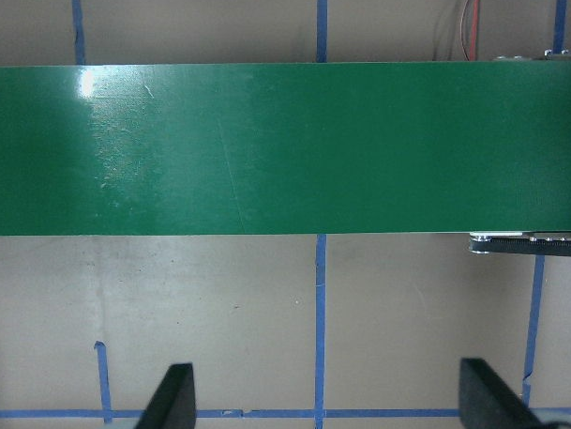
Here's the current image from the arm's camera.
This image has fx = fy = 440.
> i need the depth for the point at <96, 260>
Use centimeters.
47.8 centimeters
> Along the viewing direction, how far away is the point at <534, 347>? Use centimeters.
48.6 centimeters
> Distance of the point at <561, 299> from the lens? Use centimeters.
47.5 centimeters
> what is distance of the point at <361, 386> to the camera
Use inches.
19.6 inches
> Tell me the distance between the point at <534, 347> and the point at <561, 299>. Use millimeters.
61 millimeters
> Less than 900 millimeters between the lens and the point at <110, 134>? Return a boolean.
true
